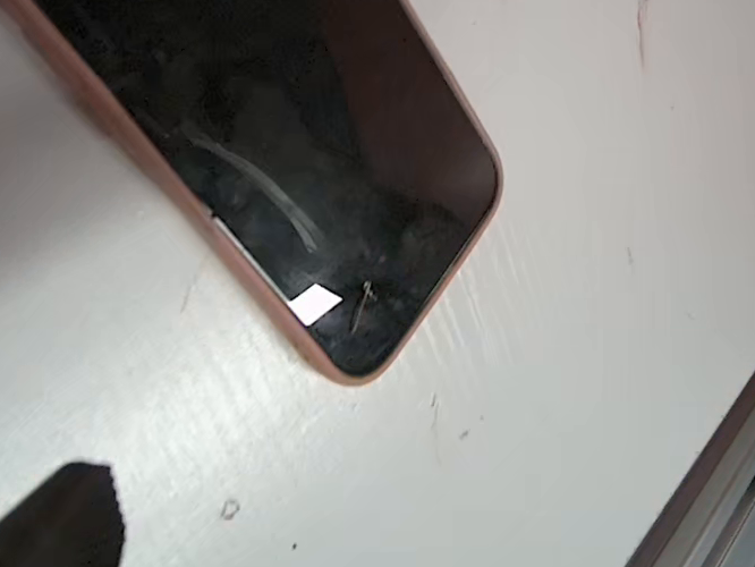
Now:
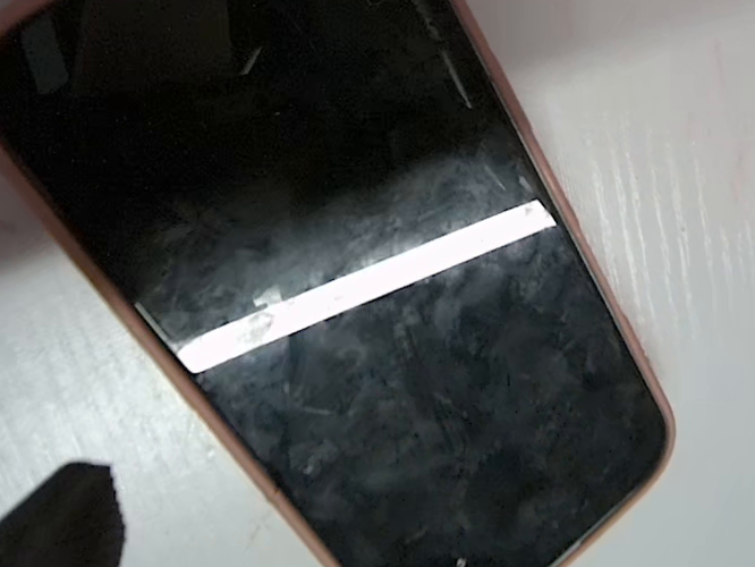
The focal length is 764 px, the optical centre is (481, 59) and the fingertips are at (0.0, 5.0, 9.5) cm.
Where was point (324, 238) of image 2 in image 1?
out of view
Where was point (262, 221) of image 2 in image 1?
out of view
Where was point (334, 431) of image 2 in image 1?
[251, 164]
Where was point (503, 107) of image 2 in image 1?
out of view
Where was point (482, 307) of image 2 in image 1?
[347, 62]
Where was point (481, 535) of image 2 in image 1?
[378, 260]
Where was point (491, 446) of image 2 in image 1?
[373, 179]
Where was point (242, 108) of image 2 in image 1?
out of view
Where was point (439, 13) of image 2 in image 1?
out of view
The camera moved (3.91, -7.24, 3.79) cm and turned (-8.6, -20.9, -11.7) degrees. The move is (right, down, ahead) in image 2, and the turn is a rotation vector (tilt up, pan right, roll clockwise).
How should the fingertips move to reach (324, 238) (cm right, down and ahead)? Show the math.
Same point in image 1: out of view, so can't triangulate
Estimated depth ≈ 13.4 cm
Right of the camera ≈ -2.7 cm
Down from the camera ≈ 2.9 cm
From the fingertips = (right, down, depth) - fingertips = (-2.7, 2.9, 13.4) - (0.0, 5.0, 9.5) = (-2.7, -2.1, 3.9) cm
Is that point where the fingertips would close? no
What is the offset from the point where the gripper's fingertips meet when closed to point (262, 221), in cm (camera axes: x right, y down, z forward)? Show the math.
Same point in image 1: out of view, so can't triangulate
Estimated depth ≈ 12.9 cm
Right of the camera = (x - centre x) * depth / focal length = (262 - 481) * 12.9 / 764 = -3.7 cm
Down from the camera = (y - centre y) * depth / focal length = (221 - 59) * 12.9 / 764 = 2.7 cm
From the fingertips = (right, down, depth) - fingertips = (-3.7, 2.7, 12.9) - (0.0, 5.0, 9.5) = (-3.7, -2.3, 3.4) cm
Is that point where the fingertips would close? no
